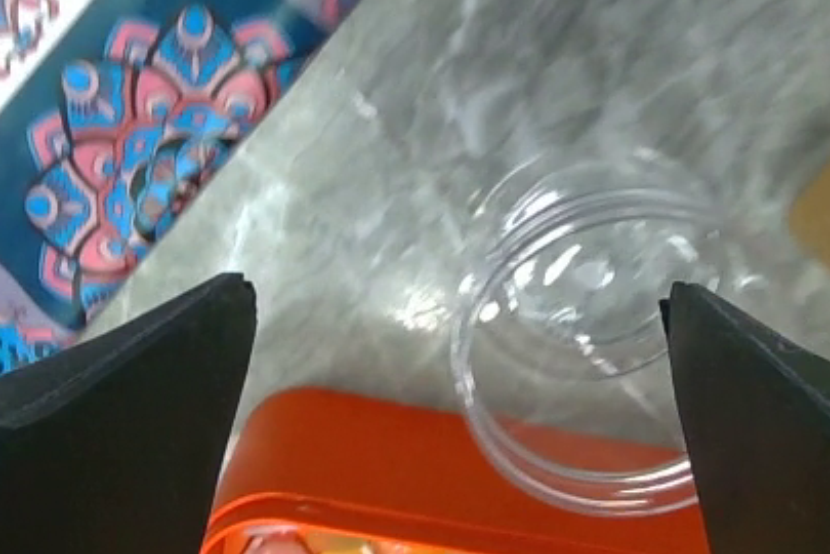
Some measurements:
measured fingertip distance to the orange tray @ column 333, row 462: 98 mm
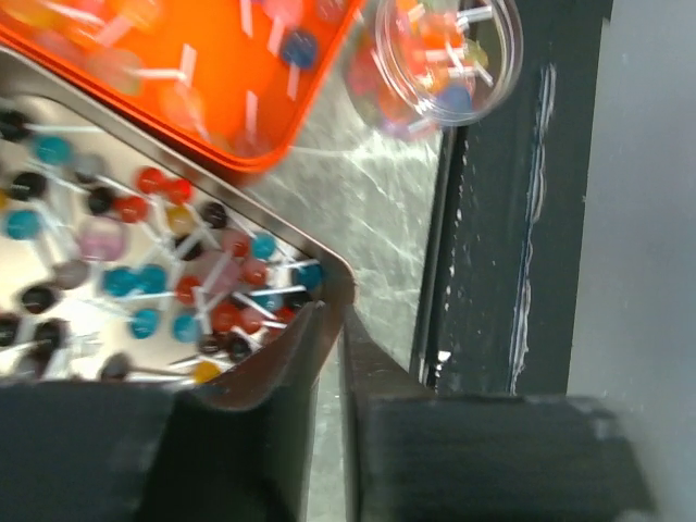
measured fingertip distance to the orange tray @ column 235, row 64: 160 mm
